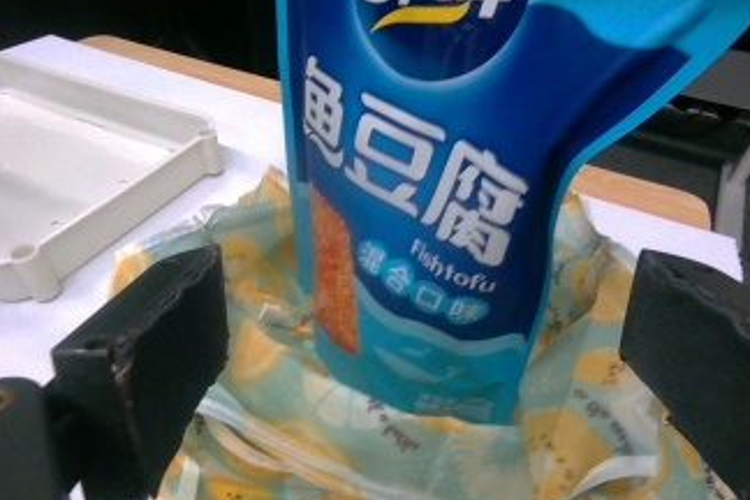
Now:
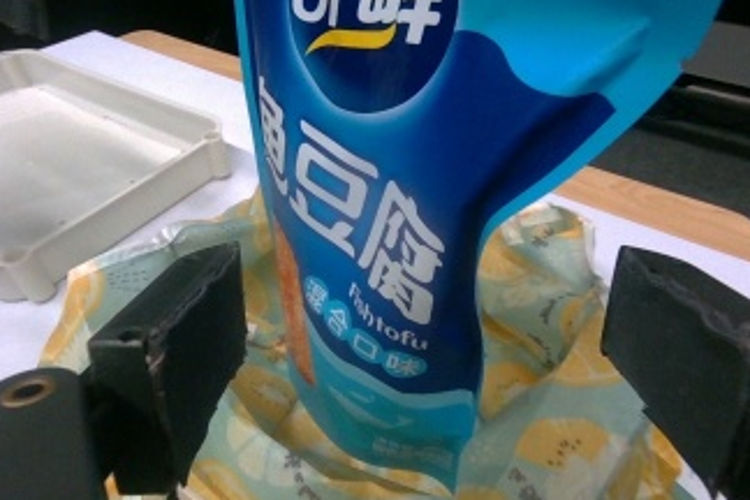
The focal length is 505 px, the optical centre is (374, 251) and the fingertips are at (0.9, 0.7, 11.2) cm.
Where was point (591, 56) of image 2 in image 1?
[666, 15]
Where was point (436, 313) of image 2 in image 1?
[508, 254]
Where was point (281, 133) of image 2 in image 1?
[337, 107]
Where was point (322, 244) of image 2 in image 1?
[381, 207]
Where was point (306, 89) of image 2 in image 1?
[370, 64]
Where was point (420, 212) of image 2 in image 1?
[501, 161]
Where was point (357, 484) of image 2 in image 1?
[438, 419]
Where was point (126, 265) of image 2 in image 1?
[167, 245]
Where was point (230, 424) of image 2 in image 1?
[305, 380]
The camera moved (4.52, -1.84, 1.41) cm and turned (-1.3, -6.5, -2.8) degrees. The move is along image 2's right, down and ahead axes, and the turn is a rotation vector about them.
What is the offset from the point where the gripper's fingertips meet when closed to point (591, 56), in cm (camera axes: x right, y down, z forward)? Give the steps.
Match in image 1: (666, 15)
Lens distortion: small
With the camera's turn undone = (666, 15) rotated by (1.3, 6.5, 2.8) degrees = (765, -1)
Parallax in x = 765 - 591 = 174 px
Pixels from centre = 765 - 374 = 391 px
Depth = (focal length * move right - pixels from centre * move ahead) / parallax = (505 * 4.52 - 391 * 1.41) / 174 = (2282.6 - 551.31) / 174 = 1731.29 / 174 = 9.9 cm
Right of the camera = (x - centre x) * depth / focal length = (591 - 374) * 9.9 / 505 = 4.3 cm
Down from the camera = (y - centre y) * depth / focal length = (56 - 251) * 9.9 / 505 = -3.8 cm
From the fingertips = (right, down, depth) - fingertips = (4.3, -3.8, 9.9) - (0.9, 0.7, 11.2) = (3.4, -4.5, -1.3) cm
Would the fingertips close on that exact spot? no
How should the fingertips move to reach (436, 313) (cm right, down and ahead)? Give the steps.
Match in image 1: (508, 254)
Lens distortion: small
With the camera's turn undone = (508, 254) rotated by (1.3, 6.5, 2.8) degrees = (571, 251)
Parallax in x = 571 - 436 = 135 px
Pixels from centre = 571 - 374 = 197 px
Depth = (focal length * move right - pixels from centre * move ahead) / parallax = (505 * 4.52 - 197 * 1.41) / 135 = (2282.6 - 277.77) / 135 = 2004.83 / 135 = 14.9 cm
Right of the camera = (x - centre x) * depth / focal length = (436 - 374) * 14.9 / 505 = 1.8 cm
Down from the camera = (y - centre y) * depth / focal length = (313 - 251) * 14.9 / 505 = 1.8 cm
From the fingertips = (right, down, depth) - fingertips = (1.8, 1.8, 14.9) - (0.9, 0.7, 11.2) = (0.9, 1.1, 3.7) cm
Would the fingertips close on that exact spot? no
